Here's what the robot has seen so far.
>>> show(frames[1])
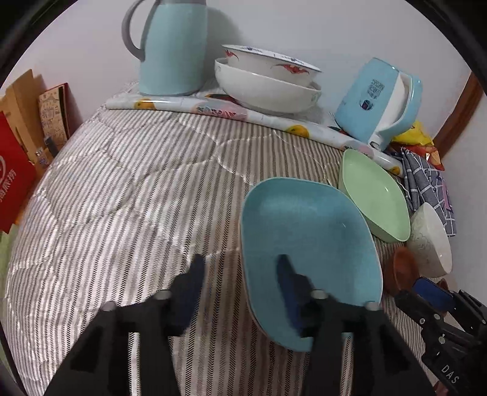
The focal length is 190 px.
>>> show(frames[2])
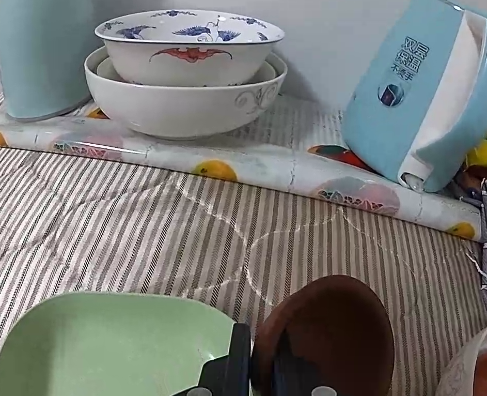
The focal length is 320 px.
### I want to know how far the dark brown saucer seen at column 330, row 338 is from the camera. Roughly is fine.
The dark brown saucer seen at column 330, row 338 sits about 122 millimetres away.

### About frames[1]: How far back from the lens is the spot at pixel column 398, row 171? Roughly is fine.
It's about 291 millimetres away.

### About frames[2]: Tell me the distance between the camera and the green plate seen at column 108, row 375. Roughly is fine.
I'd say 140 millimetres.

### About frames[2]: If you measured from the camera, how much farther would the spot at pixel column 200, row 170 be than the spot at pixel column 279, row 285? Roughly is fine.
49 millimetres.

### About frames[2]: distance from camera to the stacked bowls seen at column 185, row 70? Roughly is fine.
I'd estimate 230 millimetres.

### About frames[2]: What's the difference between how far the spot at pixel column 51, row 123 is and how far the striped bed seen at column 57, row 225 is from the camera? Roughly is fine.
I'd say 66 millimetres.

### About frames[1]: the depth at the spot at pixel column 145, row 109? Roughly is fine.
About 243 millimetres.

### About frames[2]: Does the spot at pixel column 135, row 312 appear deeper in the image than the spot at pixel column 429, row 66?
Nope

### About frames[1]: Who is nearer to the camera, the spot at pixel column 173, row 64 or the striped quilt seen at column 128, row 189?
The striped quilt seen at column 128, row 189 is nearer the lens.

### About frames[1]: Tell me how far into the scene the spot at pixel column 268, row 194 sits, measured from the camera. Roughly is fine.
167 millimetres, roughly.

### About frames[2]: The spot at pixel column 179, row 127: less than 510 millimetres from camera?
Yep

